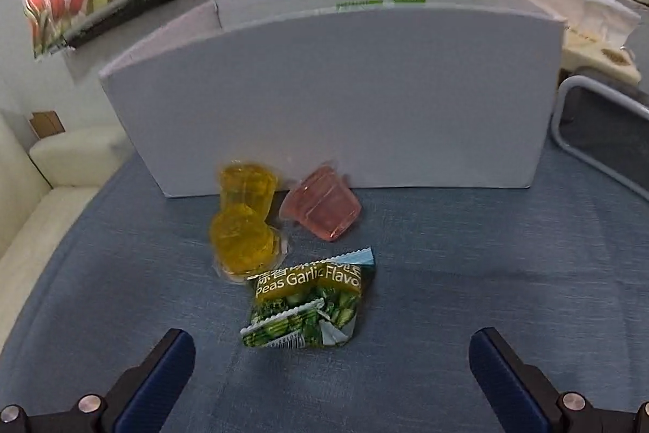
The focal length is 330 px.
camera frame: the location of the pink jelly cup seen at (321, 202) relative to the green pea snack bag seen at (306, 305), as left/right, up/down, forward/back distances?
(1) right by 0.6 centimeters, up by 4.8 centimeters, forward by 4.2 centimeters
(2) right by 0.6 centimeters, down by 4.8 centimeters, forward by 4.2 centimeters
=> 1
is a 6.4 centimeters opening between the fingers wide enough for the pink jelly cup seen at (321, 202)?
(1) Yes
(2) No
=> 1
